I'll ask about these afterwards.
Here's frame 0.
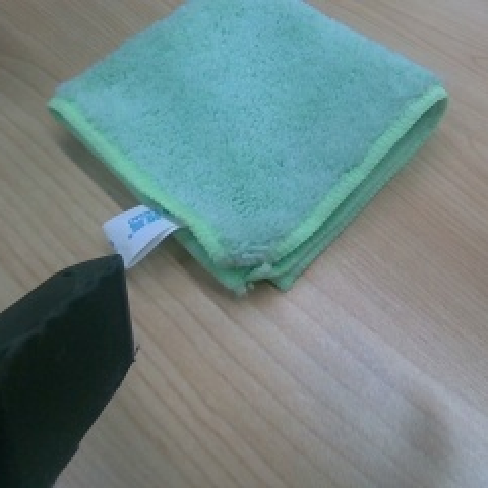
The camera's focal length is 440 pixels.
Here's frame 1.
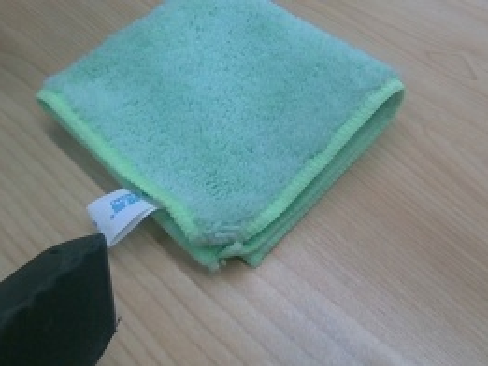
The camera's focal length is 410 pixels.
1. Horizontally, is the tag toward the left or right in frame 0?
left
